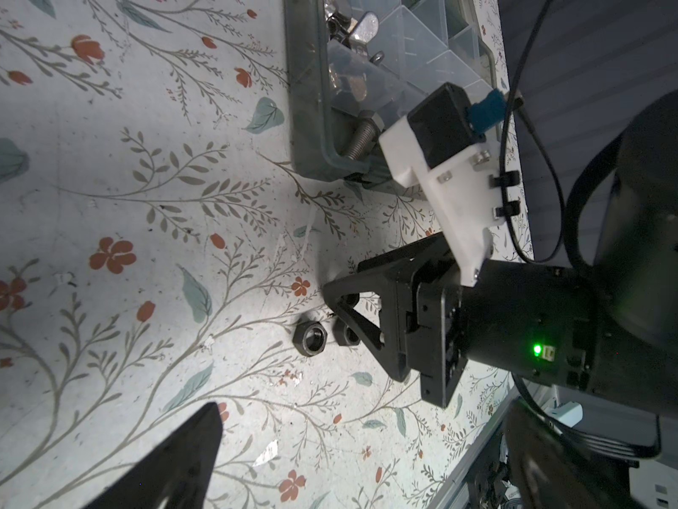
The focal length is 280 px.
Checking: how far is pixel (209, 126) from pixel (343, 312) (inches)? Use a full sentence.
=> The straight-line distance between pixel (209, 126) and pixel (343, 312) is 5.5 in.
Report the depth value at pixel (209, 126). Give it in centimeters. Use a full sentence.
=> The range from the camera to pixel (209, 126) is 18.1 cm.
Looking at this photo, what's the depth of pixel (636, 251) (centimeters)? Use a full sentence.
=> The range from the camera to pixel (636, 251) is 8.5 cm.
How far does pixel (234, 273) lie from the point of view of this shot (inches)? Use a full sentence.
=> In this image, the depth of pixel (234, 273) is roughly 7.2 in.
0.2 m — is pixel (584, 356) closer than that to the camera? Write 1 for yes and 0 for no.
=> 1
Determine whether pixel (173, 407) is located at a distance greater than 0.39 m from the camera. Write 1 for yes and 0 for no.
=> 0
